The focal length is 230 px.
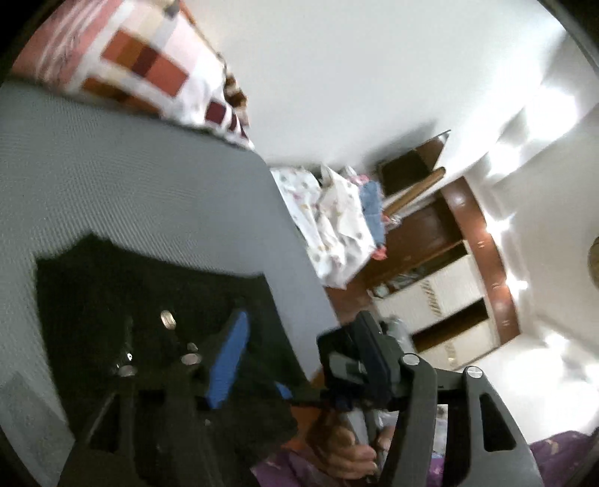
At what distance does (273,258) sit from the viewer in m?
0.458

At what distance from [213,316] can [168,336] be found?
0.232 ft

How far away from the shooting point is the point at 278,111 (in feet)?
2.096

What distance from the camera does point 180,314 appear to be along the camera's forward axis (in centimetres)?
20.8

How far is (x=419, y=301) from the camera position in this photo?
3523mm

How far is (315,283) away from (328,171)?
0.684 metres

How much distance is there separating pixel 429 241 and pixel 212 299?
4009 millimetres

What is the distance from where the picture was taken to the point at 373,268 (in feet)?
12.530

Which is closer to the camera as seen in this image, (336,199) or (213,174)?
(213,174)

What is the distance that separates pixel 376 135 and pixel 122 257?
46.89 inches

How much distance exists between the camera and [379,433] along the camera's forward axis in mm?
184

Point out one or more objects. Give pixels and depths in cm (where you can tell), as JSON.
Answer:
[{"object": "patchwork pillow", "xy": [150, 67]}, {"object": "wooden wardrobe", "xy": [449, 292], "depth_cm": 331.0}]

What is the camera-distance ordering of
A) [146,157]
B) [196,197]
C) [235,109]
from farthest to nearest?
[235,109] → [196,197] → [146,157]

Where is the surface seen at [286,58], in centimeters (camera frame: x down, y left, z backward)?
(-50.3, 3.5, -44.2)

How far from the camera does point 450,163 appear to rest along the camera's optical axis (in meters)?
2.131

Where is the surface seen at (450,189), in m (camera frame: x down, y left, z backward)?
(-1.071, -2.558, -3.219)

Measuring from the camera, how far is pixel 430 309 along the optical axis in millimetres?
3452

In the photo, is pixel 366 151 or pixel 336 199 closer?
pixel 336 199
